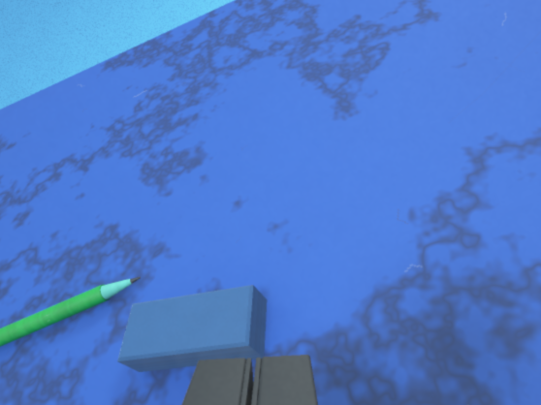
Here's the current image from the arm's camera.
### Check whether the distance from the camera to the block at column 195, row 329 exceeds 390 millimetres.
no

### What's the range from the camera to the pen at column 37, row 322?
Close to 207 millimetres.

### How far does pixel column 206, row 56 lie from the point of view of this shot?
Pixel column 206, row 56 sits about 313 millimetres away.

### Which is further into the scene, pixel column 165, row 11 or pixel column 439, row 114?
Pixel column 165, row 11 is more distant.

